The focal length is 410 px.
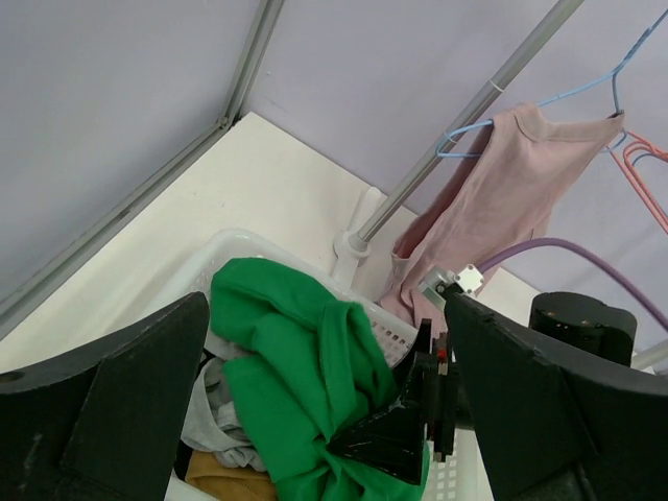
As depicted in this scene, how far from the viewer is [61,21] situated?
0.968 feet

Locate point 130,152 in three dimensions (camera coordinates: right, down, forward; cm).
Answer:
(-26.7, -13.2, 52.7)

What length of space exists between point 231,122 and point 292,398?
634 mm

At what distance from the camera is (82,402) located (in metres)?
0.075

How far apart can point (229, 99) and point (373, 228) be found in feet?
1.306

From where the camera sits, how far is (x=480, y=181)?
0.471m

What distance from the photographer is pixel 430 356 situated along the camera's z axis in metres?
0.314

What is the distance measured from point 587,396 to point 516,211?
0.551 metres

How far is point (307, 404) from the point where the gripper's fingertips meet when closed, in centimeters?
20.2

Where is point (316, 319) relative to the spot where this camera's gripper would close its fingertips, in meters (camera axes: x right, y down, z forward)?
(-0.015, 0.038, 0.209)

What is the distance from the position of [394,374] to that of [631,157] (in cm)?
62.4

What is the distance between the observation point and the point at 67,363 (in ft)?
0.272

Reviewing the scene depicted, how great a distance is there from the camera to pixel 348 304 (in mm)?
340

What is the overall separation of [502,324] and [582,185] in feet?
2.566

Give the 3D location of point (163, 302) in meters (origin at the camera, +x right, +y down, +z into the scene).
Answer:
(-0.154, 0.043, 0.362)

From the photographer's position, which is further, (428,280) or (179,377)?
(428,280)

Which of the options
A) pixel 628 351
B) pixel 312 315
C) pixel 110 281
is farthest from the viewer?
pixel 110 281

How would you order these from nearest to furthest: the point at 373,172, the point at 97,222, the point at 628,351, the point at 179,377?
the point at 179,377 → the point at 628,351 → the point at 97,222 → the point at 373,172

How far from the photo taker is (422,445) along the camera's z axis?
31.1 cm

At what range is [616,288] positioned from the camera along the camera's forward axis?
880mm

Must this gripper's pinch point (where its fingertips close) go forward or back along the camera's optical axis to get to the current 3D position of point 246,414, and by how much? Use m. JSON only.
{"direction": "forward", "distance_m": 0.173}

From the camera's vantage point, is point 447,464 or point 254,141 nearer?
point 447,464

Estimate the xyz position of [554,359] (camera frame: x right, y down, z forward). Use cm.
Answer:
(4.7, 2.3, 8.7)

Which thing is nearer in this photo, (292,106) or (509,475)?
(509,475)

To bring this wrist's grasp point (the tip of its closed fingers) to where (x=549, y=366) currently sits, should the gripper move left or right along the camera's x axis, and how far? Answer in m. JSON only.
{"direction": "right", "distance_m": 0.046}

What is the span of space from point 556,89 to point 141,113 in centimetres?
63.4

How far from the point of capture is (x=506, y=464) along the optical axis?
4.01 inches
